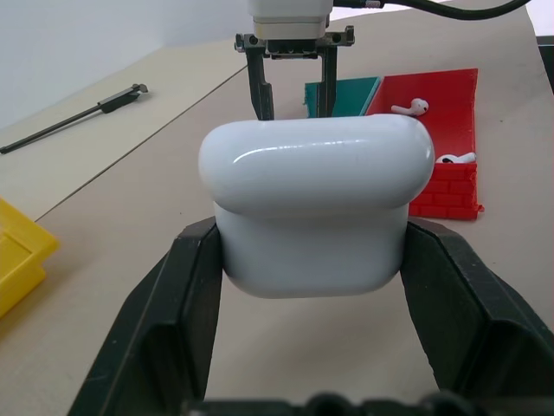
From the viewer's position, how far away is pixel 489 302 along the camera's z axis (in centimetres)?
6.1

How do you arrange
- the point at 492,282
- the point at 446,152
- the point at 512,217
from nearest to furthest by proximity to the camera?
1. the point at 492,282
2. the point at 512,217
3. the point at 446,152

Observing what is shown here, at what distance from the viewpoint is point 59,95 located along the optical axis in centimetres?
65.7

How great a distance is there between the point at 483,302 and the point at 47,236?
22.6cm

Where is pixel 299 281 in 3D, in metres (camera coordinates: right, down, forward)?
(0.006, 0.018, 0.089)

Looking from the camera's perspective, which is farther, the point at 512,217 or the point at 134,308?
the point at 512,217

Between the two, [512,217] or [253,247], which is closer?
[253,247]

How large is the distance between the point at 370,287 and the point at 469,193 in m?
0.118

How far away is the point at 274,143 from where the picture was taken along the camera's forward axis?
0.069 meters

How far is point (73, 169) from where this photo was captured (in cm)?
36.4

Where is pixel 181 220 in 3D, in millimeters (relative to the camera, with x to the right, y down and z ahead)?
(-66, 6, 241)

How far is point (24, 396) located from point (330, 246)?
0.165 m

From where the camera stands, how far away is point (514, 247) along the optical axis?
0.522 feet

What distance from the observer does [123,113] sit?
19.10 inches

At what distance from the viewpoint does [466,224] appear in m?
0.179

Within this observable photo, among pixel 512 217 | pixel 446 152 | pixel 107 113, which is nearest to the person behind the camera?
pixel 512 217

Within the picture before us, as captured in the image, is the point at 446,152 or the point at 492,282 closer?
the point at 492,282

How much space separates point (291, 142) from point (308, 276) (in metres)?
0.037

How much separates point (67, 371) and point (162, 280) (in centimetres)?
13.5

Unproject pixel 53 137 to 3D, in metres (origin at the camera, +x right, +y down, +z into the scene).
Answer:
(-0.311, -0.106, 0.474)

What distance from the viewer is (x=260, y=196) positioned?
2.75 inches

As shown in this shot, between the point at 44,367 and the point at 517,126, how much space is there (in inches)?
12.84

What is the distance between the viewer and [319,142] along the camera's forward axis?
6.9 cm
